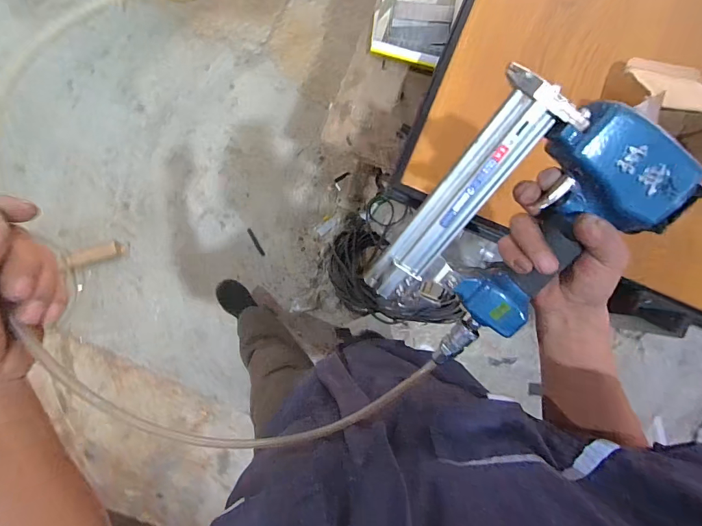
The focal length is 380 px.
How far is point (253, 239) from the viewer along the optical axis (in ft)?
4.884

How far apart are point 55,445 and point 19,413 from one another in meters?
0.044

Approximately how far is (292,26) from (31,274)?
1.597 metres

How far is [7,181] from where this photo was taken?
1.386 m

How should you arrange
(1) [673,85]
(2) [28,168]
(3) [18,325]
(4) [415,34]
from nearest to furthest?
(3) [18,325] < (1) [673,85] < (4) [415,34] < (2) [28,168]

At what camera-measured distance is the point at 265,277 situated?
1.482 m

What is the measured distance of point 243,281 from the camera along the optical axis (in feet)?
4.821

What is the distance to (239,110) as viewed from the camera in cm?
151.7

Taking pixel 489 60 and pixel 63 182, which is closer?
pixel 489 60

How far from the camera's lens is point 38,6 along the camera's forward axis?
1.436m

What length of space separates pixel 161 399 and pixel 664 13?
67.23 inches

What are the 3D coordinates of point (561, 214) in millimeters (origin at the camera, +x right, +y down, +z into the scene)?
(172, -40, 316)

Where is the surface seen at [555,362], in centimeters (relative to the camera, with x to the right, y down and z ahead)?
(20.9, 10.2, 39.1)

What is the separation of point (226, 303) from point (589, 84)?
1185mm

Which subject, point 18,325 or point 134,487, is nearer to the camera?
point 18,325

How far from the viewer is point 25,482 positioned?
28.3 cm

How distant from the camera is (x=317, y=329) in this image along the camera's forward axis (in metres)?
1.484

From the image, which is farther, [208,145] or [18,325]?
[208,145]

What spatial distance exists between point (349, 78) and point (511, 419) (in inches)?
23.33

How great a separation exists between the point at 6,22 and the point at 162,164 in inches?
30.16

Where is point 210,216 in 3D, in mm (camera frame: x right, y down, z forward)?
(-551, -182, 1470)

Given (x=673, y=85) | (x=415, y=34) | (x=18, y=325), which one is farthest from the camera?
(x=415, y=34)

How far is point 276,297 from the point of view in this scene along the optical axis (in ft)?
4.830
